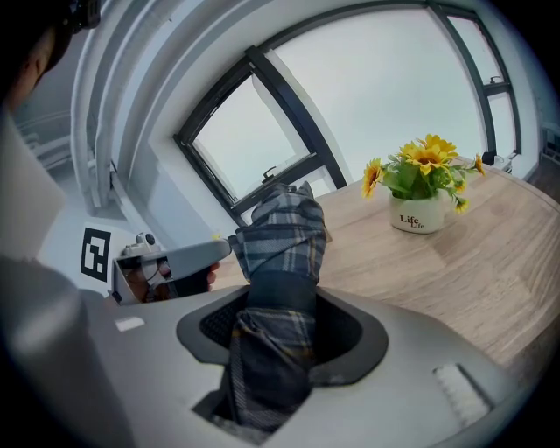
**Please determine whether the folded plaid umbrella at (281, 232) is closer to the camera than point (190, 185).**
Yes

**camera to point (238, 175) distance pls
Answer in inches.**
40.8

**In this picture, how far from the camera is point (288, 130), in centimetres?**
77.9

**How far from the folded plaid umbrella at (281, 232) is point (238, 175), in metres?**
1.083

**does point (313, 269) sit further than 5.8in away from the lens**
No

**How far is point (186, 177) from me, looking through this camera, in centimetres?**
89.0

